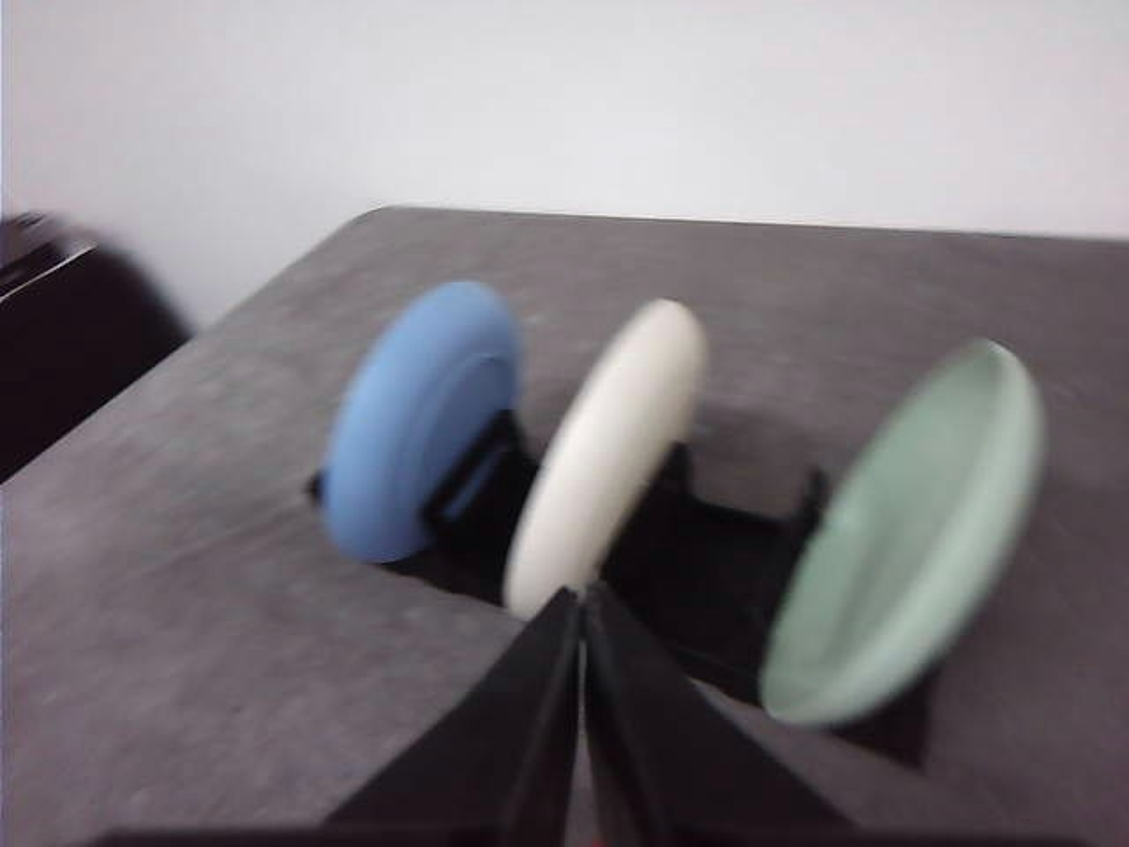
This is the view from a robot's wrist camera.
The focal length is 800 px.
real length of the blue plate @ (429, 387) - 184 mm
